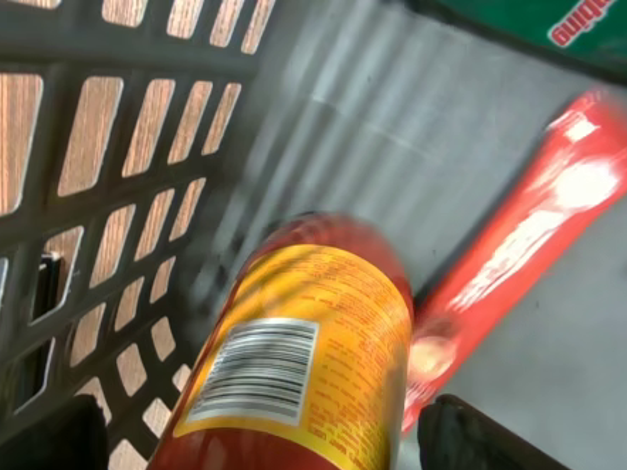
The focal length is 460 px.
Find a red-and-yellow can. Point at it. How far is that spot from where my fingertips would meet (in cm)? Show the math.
Where the fingertips would meet: pixel (265, 419), depth ≈ 9.5 cm
Red-and-yellow can: pixel (297, 384), depth ≈ 9.1 cm
Ahead = object depth - fingertip depth = 9.1 - 9.5 = -0.4 cm
Right of the fingertips ≈ 0.6 cm
Down from the fingertips ≈ -0.8 cm
Total distance = sqrt(ahead^2 + right^2 + down^2) = sqrt((-0.4)^2 + 0.6^2 + (-0.8)^2) = 1.1 cm
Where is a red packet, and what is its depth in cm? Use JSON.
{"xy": [538, 226], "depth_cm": 15.2}
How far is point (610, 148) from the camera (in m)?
0.142
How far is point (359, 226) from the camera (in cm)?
17.7
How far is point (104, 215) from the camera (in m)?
0.113
